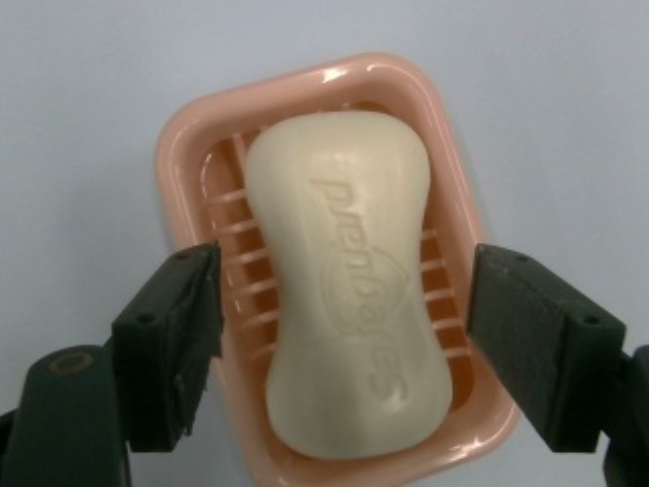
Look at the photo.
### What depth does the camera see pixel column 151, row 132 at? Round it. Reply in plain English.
Looking through the camera, pixel column 151, row 132 is about 15 cm away.

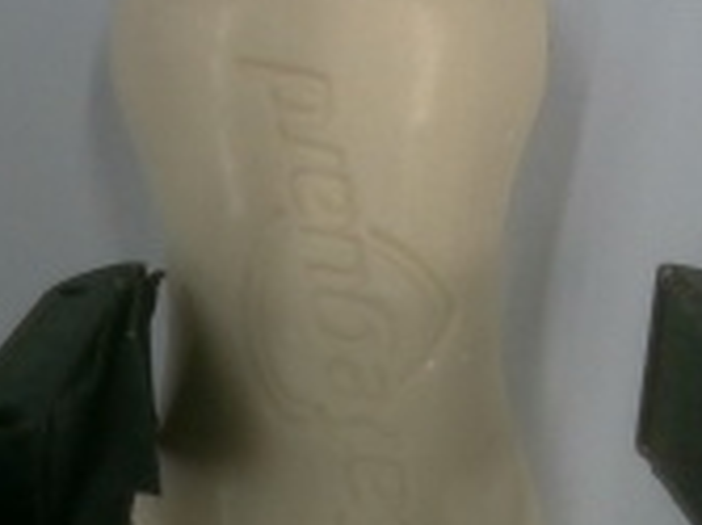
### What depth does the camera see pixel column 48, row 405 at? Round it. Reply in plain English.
Looking through the camera, pixel column 48, row 405 is about 7 cm away.

